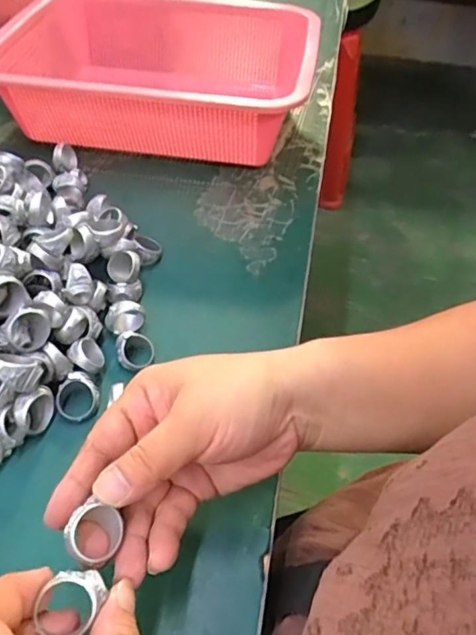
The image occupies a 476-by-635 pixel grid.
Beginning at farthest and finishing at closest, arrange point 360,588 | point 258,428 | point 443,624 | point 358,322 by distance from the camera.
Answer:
point 358,322
point 258,428
point 360,588
point 443,624

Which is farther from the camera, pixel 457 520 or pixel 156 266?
pixel 156 266

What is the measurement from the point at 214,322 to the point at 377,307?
1.063m

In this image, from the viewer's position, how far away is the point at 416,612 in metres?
0.169

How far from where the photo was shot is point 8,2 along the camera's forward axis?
22.58 inches

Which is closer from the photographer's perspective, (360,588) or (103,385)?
(360,588)

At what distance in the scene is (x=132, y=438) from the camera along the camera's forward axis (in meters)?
0.250

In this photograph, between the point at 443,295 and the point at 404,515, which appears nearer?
the point at 404,515

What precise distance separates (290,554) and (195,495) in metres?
0.107

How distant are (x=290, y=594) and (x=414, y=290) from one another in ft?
4.011

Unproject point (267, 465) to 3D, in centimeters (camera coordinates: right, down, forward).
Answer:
(1.5, 7.4, 26.2)

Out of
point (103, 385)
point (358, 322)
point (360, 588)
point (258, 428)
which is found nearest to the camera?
point (360, 588)

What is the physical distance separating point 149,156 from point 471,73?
1.747 meters

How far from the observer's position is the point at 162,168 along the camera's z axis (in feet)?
1.631

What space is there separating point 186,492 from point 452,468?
127 mm

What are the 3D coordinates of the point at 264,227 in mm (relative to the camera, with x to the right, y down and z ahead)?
(23, -77, 449)

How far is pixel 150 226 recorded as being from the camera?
44.5 centimetres

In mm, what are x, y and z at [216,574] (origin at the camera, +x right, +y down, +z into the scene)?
(-11, 134, 274)

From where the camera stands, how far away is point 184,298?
0.399 m

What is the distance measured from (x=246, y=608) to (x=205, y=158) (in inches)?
14.76

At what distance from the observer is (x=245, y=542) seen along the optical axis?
11.17 inches

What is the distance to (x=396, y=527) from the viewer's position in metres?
0.206

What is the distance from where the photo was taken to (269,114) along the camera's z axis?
42.7 centimetres
